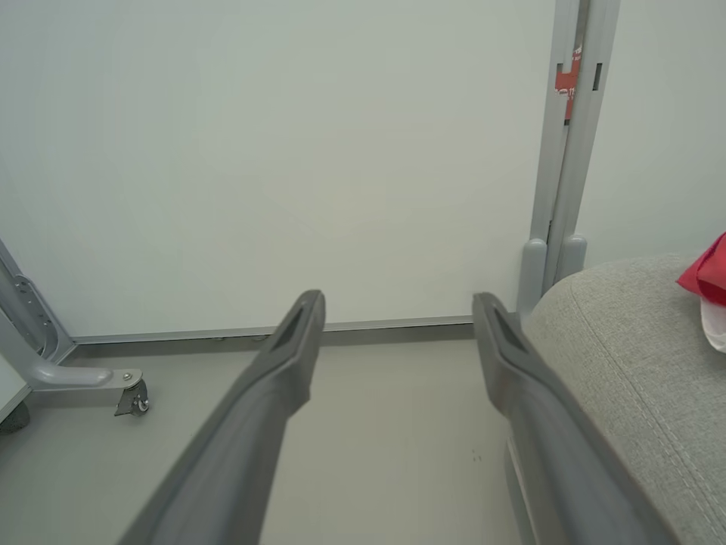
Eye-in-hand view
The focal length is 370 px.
In the real scene, the spot at (209,87) and the spot at (569,35) are separated by 500 millimeters, point to point.
From the lens, the spot at (592,239) is about 614 millimeters away.
Given the spot at (569,35) and the spot at (615,373), the farther one from the lens is the spot at (569,35).
